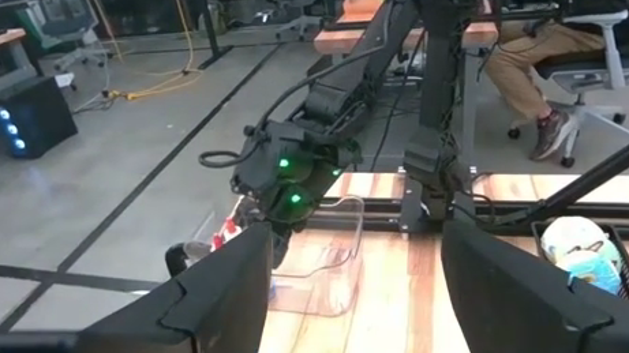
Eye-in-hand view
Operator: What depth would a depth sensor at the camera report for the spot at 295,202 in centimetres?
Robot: 55
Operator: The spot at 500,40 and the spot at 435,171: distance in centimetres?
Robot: 154
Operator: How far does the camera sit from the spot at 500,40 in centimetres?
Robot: 195
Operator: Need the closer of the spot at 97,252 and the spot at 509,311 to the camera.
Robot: spot at 509,311
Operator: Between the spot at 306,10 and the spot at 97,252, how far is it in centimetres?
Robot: 415
